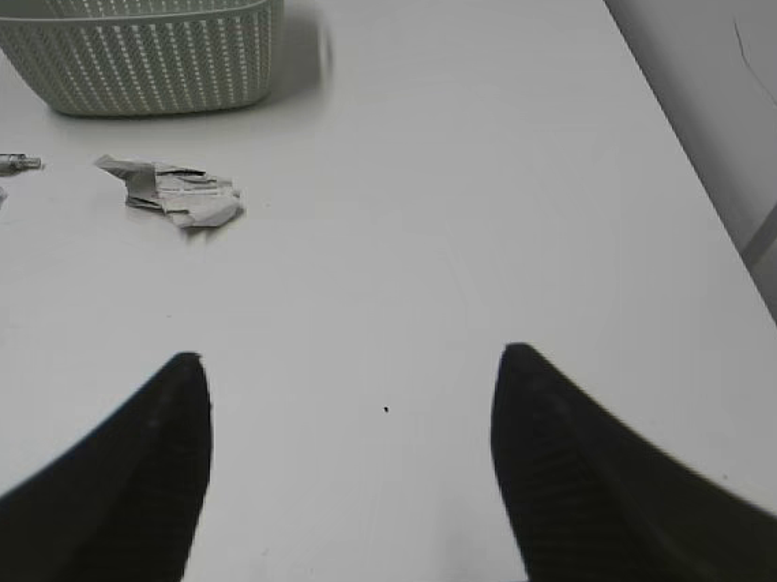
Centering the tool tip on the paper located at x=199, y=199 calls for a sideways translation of 10 centimeters left.
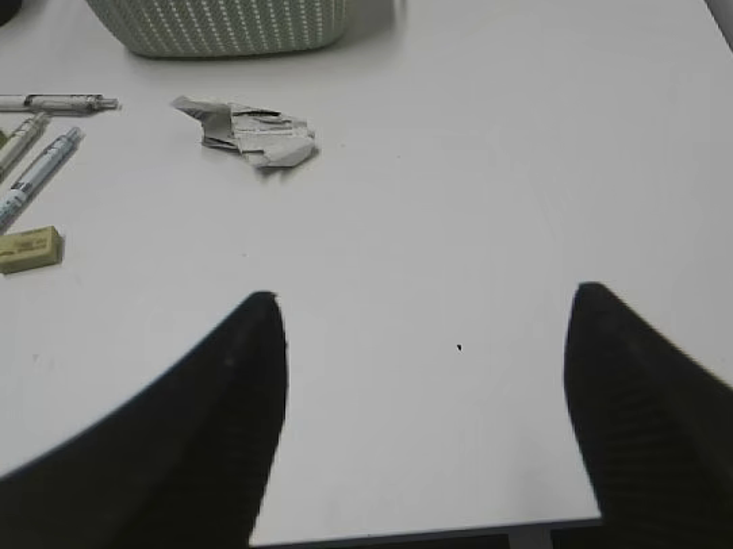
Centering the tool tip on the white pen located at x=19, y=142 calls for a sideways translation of 27 centimeters left.
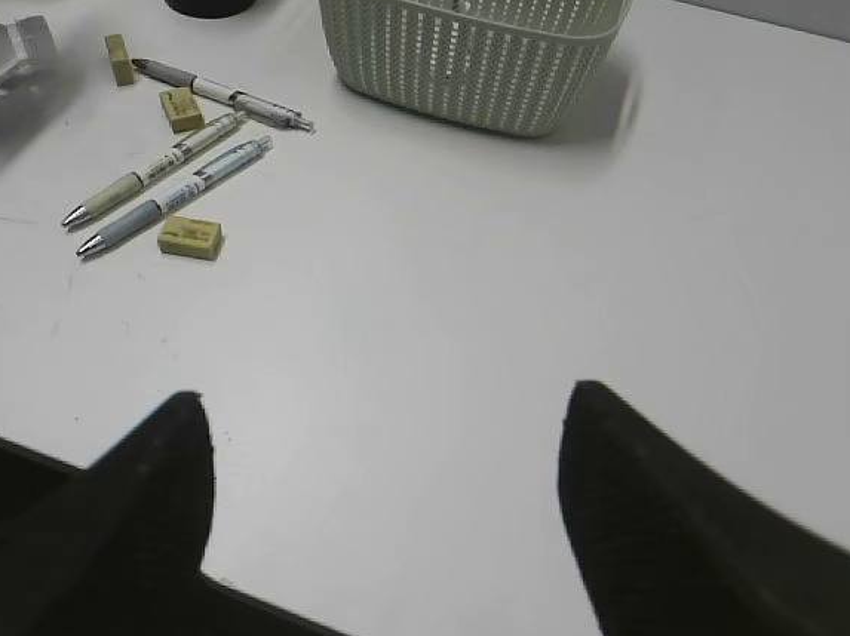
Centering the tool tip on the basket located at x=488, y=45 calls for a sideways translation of 7 centimeters right.
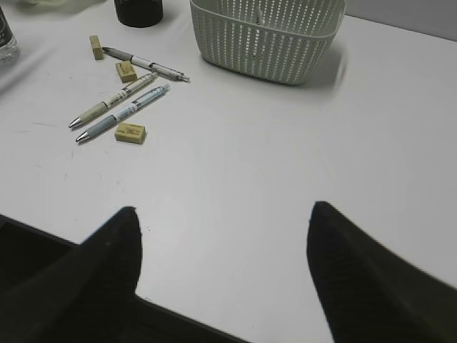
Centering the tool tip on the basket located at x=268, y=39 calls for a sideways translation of 6 centimeters right.
